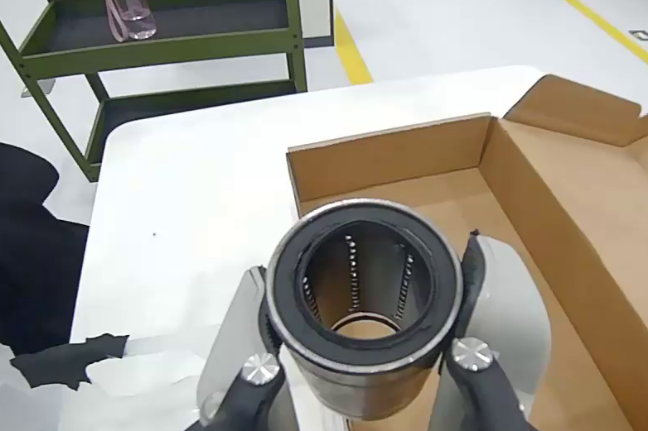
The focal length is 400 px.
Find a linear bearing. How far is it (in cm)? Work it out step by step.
Pixel: (359, 352)
Endpoints: (291, 351), (452, 250)
Apparent size = sqrt((452 - 291)**2 + (351 - 250)**2) = 190 px
Actual size ~ 5.2 cm
Depth = focal length * actual size / apparent size = 400 * 5.2 / 190 = 10.9 cm
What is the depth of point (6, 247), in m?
0.385
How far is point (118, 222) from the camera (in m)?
0.404
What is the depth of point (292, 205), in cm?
41.4
